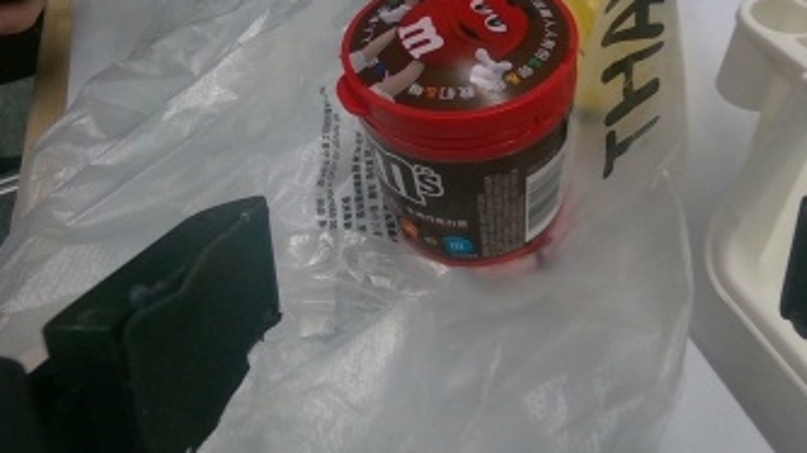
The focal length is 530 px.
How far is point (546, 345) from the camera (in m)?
0.123
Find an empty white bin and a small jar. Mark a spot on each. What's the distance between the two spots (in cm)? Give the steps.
Empty white bin: at (779, 64), depth ≈ 12.3 cm
Small jar: at (461, 117), depth ≈ 12.3 cm
Offset across the image ≈ 7.6 cm
Depth offset = 12.3 − 12.3 = 0.0 cm
Straight-line distance = √(offset across the image² + depth offset²) = √(7.6² + 0.0²) = 7.6 cm
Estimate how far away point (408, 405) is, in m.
0.127
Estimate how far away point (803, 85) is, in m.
0.115
